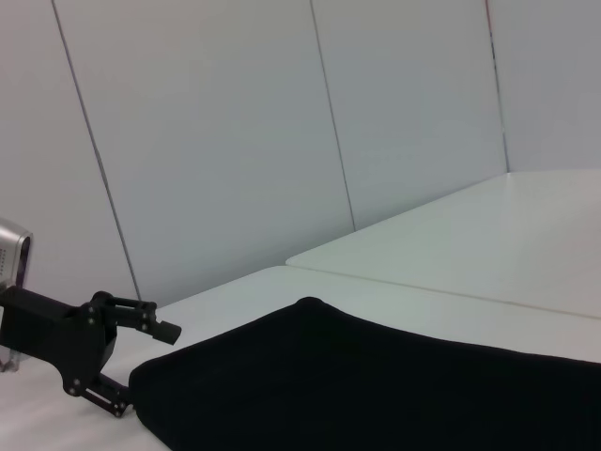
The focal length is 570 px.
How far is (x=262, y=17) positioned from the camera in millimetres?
908

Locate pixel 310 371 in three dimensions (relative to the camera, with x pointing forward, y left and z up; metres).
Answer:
(0.479, -0.003, -0.122)

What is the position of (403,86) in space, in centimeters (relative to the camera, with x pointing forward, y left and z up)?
(106.3, -18.0, 26.0)

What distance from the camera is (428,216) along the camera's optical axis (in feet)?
3.276

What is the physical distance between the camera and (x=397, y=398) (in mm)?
413

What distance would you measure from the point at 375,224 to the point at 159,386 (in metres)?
0.631

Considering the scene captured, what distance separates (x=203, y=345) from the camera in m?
0.559

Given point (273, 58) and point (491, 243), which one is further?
point (273, 58)

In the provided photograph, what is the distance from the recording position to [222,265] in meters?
0.906

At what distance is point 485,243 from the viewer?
0.762 m

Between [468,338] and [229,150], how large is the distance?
1.733 ft

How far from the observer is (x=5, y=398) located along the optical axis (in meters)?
0.598

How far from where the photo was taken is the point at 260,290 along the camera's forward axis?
0.779m

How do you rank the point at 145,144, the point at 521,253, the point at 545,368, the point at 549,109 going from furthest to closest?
the point at 549,109, the point at 145,144, the point at 521,253, the point at 545,368

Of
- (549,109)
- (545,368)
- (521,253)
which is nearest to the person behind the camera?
(545,368)

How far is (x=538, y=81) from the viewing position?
110.0cm

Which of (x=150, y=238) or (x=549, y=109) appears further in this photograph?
(x=549, y=109)

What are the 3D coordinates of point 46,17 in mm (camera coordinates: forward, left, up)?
(753, 341, 275)

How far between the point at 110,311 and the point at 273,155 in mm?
512

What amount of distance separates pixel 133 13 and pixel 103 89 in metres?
0.117

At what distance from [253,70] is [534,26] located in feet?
1.813

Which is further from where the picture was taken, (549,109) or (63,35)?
(549,109)

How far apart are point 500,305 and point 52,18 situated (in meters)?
0.661
